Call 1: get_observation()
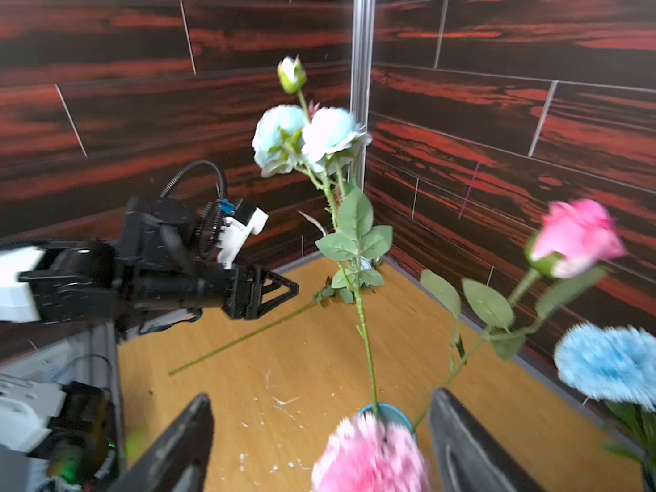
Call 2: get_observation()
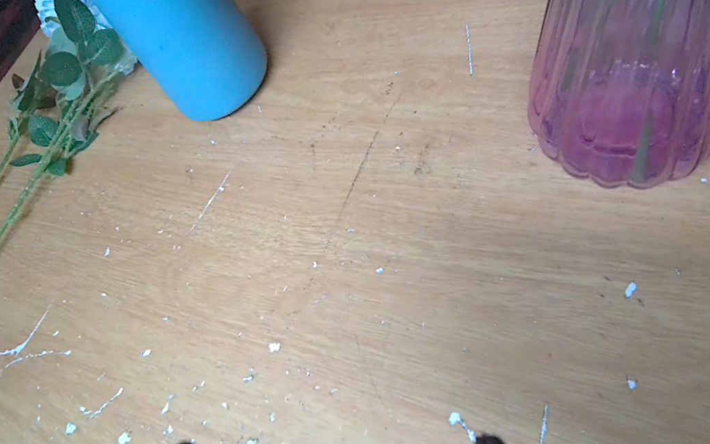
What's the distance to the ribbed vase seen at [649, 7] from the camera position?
20.1 centimeters

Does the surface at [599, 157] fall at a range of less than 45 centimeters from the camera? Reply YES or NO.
YES

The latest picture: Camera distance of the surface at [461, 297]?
27.7 centimeters

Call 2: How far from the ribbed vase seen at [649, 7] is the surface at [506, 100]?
12.9 centimeters

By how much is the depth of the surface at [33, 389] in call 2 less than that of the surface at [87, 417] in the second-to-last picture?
7.2 centimeters

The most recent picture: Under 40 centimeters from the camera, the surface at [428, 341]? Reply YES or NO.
YES

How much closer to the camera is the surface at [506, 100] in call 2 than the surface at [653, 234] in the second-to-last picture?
10.6 centimeters

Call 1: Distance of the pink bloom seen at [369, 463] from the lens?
18.0 centimeters

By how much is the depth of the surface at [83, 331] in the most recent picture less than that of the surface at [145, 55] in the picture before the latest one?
18.0 centimeters

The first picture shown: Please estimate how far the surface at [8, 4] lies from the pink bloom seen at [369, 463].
71.4 centimeters

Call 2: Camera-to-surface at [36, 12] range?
68.7 centimeters

